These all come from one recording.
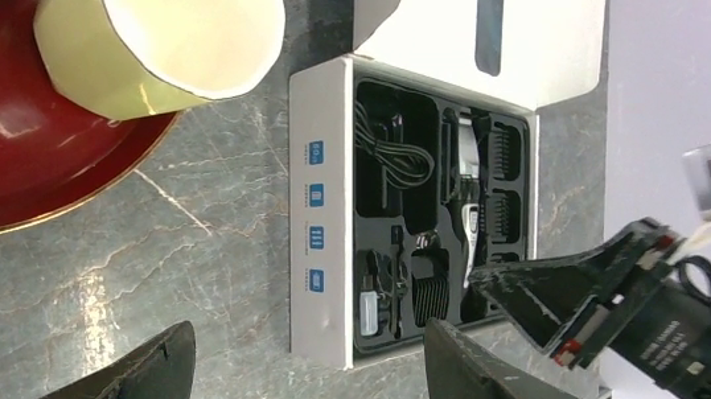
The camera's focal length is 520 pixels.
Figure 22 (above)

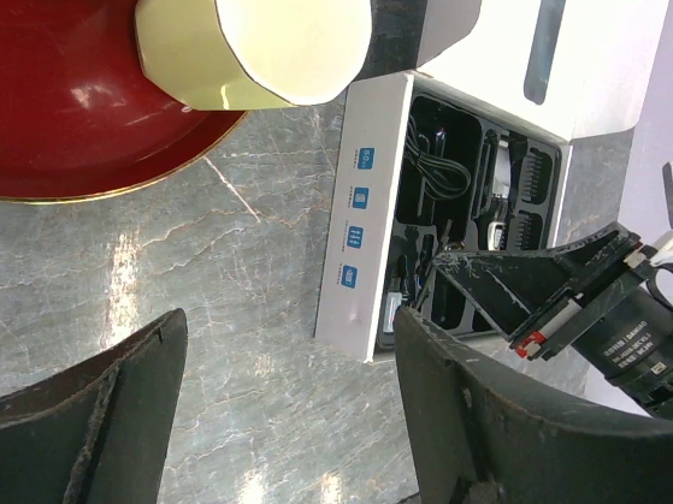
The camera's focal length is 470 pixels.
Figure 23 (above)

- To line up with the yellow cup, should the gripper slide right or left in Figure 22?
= left
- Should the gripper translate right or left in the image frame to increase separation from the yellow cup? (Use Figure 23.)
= right
